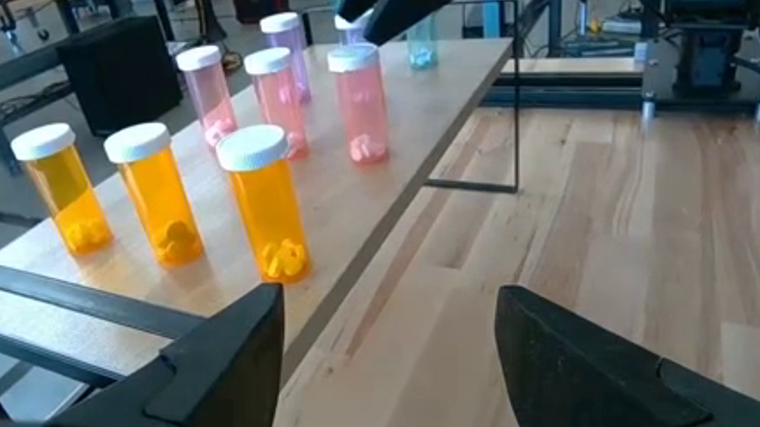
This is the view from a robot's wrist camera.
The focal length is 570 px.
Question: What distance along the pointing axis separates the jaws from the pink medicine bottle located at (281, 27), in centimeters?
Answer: roughly 32.6 cm

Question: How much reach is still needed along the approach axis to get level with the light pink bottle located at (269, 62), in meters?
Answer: roughly 0.239 m

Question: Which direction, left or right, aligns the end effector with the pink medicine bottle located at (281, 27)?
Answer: left

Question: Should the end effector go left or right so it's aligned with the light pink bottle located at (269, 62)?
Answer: left

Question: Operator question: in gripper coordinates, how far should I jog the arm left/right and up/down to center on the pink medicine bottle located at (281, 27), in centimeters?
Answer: 5.9 cm left / 4.2 cm up

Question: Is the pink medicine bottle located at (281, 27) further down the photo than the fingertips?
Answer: no

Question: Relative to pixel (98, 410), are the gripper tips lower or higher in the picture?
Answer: higher

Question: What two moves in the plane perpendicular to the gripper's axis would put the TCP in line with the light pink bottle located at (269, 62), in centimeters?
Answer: 5.7 cm left / 2.6 cm up

